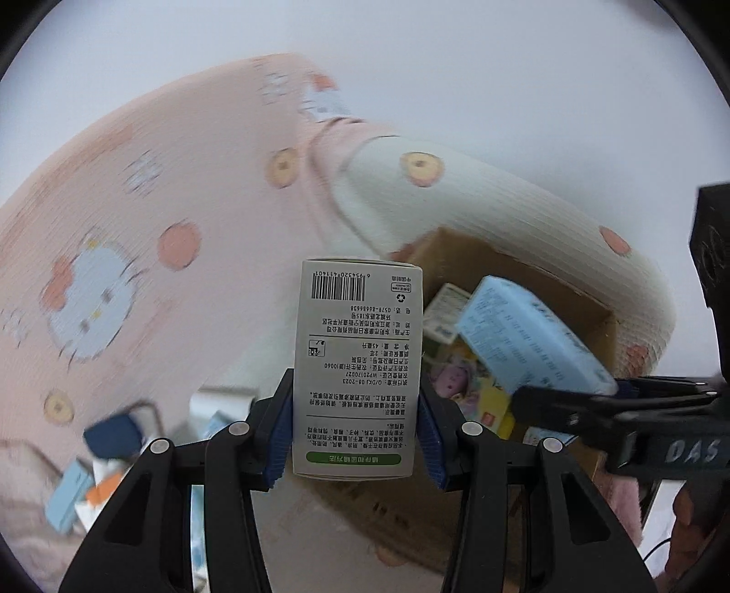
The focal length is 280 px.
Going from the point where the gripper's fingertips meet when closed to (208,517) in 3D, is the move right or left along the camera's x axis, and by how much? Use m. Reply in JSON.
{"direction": "left", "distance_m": 0.034}

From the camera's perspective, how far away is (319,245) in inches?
18.03

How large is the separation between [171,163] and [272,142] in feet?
0.513

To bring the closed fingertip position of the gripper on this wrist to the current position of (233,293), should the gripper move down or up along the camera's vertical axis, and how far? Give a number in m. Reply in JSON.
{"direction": "up", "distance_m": 0.053}

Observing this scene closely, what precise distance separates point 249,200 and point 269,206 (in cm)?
3.5

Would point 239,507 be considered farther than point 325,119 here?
No

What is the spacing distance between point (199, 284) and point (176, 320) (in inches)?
2.52

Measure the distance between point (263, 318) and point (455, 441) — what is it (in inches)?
15.62

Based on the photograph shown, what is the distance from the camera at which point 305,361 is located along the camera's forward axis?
0.102 m

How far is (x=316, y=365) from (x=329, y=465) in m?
0.040

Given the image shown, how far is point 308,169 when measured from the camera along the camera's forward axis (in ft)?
1.351

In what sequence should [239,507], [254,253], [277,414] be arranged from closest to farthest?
[239,507]
[277,414]
[254,253]

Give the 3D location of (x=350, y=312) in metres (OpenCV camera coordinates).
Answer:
(-0.004, 0.002, 0.106)

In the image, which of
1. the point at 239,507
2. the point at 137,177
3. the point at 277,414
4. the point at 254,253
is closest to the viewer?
the point at 239,507

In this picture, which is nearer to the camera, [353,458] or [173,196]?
[353,458]

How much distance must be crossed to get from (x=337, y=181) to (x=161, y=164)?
0.282 m

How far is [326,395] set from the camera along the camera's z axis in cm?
10.0

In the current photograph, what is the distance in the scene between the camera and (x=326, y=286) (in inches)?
4.18

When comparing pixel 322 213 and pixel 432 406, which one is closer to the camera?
pixel 432 406

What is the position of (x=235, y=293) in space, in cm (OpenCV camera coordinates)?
(-18.9, -1.9, 39.0)

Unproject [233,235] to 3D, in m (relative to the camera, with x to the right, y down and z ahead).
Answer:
(-0.186, -0.103, 0.368)

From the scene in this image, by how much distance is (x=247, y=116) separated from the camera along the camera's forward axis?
0.317 m

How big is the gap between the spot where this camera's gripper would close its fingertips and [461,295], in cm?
25.2

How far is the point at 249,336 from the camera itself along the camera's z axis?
41.6cm

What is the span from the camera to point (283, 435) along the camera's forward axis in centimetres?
8.4

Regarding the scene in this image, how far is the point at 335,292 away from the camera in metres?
0.106

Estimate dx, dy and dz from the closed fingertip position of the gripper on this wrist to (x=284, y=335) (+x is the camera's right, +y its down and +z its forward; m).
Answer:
(-0.124, 0.013, 0.309)
